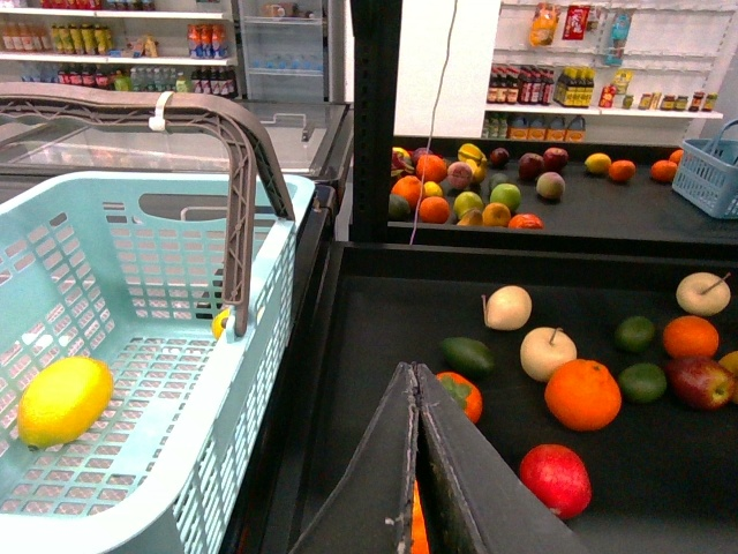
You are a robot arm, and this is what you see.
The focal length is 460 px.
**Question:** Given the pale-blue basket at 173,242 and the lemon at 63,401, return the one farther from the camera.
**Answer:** The pale-blue basket.

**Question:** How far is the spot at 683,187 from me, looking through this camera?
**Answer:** ~1.450 m.

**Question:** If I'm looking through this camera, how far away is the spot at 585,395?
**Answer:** ~0.609 m.

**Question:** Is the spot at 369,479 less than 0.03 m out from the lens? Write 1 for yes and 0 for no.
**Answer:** 0

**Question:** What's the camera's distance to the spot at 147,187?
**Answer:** ~0.474 m.

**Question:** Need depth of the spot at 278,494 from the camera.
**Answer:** ~0.465 m.

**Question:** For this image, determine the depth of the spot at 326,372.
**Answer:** ~0.707 m.

